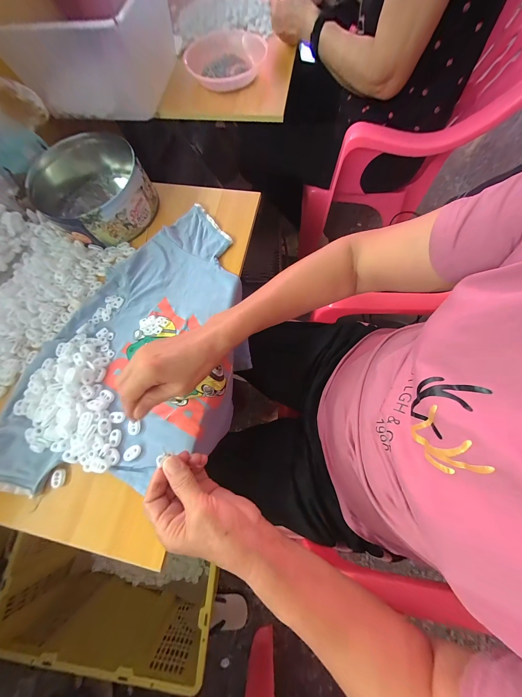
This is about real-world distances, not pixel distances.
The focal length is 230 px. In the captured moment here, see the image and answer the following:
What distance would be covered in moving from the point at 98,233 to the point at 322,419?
1.593ft

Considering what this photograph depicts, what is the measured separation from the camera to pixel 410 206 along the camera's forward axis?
0.77 metres

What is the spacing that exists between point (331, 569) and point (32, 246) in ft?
2.16

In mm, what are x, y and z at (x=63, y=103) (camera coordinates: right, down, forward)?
(-434, -539, 515)

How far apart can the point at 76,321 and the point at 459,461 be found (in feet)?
1.65

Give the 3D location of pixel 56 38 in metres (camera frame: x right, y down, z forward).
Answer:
(-0.356, -0.539, 0.409)

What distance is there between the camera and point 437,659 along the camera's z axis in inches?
8.38

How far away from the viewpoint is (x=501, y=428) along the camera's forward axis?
16.6 centimetres

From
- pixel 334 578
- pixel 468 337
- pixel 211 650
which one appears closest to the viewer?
pixel 468 337

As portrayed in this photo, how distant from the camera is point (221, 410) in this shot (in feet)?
1.42

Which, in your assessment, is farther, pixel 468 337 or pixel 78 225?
pixel 78 225

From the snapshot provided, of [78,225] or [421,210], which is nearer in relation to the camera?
[78,225]

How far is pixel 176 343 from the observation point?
0.864 ft

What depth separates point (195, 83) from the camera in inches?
21.34

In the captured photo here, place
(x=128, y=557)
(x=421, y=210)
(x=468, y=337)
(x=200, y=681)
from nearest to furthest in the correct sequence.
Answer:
1. (x=468, y=337)
2. (x=128, y=557)
3. (x=200, y=681)
4. (x=421, y=210)

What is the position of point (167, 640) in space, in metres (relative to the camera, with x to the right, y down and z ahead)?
(-0.211, 0.661, 0.531)

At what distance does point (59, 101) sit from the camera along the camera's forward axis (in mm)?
515

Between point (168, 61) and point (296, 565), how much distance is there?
111.1cm

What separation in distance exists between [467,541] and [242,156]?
3.017ft

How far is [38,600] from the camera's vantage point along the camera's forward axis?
0.57 m

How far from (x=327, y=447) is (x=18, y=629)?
801mm

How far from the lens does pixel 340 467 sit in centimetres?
34.2

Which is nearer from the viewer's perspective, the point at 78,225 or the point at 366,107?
the point at 78,225
